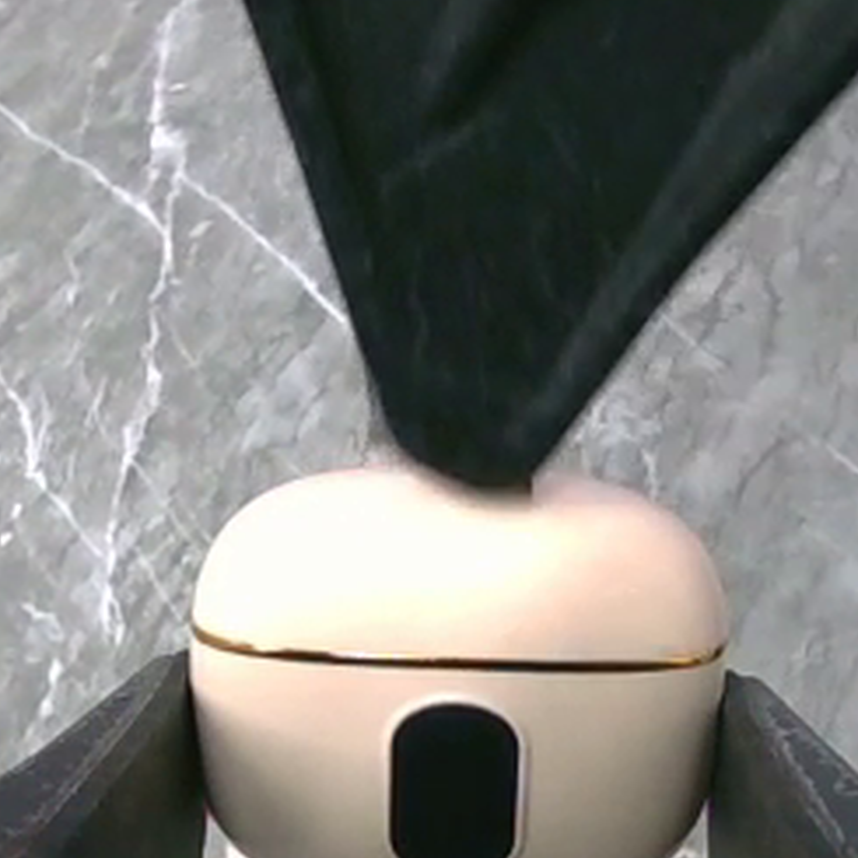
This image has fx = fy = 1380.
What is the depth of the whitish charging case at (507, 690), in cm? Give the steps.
True size ≈ 5.1 cm
Opposite edges: (190, 671), (718, 703)
Size in the image = √((718 - 190)² + (703 - 671)²) = 529 px
Distance from the camera = focal length × true size / size in the image = 1380 × 5.1 / 529 = 13.3 cm
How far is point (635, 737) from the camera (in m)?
0.131
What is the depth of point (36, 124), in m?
0.536
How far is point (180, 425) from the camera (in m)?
0.432
